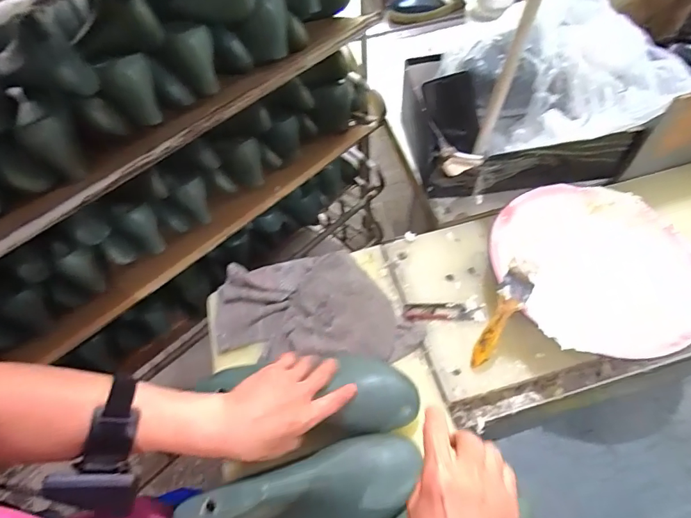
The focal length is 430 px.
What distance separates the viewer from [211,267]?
82.1 cm

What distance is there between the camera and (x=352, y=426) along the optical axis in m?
0.492

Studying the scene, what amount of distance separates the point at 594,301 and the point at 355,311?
0.953 feet

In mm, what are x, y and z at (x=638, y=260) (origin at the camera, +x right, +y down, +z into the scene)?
(368, 1, 552)

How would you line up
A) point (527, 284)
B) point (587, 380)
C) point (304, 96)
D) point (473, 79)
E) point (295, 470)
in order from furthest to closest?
point (304, 96), point (473, 79), point (587, 380), point (527, 284), point (295, 470)

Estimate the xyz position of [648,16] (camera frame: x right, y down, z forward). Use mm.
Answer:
(492, -395, 682)

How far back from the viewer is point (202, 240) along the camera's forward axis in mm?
694

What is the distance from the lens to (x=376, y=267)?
0.637m

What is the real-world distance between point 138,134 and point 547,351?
0.605 metres

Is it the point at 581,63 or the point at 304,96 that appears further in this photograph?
the point at 304,96

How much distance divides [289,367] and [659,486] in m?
0.456

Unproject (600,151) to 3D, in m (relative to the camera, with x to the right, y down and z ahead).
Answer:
(0.375, -0.160, 0.631)

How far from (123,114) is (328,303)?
370 millimetres

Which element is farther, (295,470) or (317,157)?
(317,157)

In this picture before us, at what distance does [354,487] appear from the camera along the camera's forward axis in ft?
1.505

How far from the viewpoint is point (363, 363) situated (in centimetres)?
52.9

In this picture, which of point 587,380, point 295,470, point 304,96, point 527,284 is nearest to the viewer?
point 295,470

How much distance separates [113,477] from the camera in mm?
371

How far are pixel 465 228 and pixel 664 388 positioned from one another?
32.7 centimetres

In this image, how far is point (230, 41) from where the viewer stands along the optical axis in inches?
23.51

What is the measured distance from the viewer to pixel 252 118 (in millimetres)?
688

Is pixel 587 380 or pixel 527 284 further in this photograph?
pixel 587 380

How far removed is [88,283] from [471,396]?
0.575 metres
